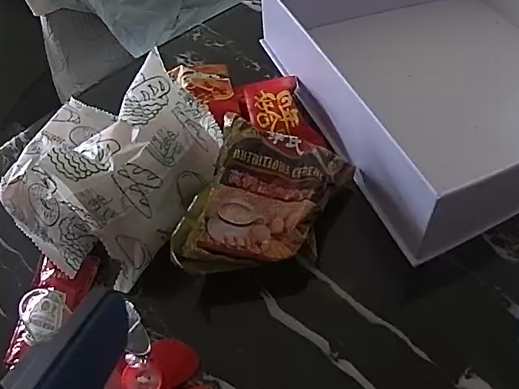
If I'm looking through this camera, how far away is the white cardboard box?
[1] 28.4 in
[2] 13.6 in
[2]

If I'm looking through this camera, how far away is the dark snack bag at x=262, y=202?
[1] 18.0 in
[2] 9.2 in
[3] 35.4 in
[2]

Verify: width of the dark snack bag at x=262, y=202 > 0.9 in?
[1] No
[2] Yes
[2]

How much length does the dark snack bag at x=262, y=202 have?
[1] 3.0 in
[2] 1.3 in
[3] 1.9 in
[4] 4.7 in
[1]

